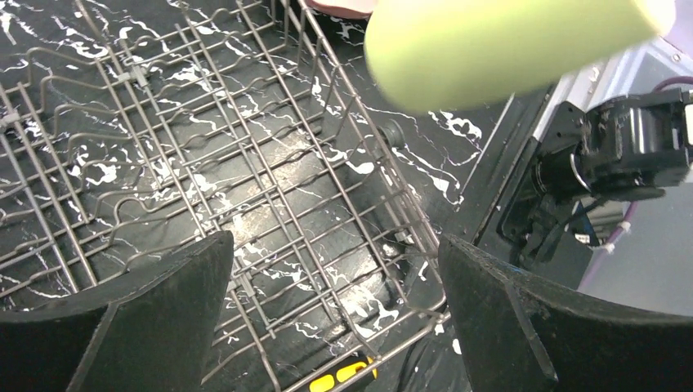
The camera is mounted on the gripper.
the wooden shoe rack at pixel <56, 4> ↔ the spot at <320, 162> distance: Not in the image.
the spot at <228, 358> depth from viewpoint: 12.5 in.
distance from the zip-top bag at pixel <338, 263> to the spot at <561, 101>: No zip-top bag in this image.
the dish rack at pixel <204, 156> observed depth: 13.6 in.
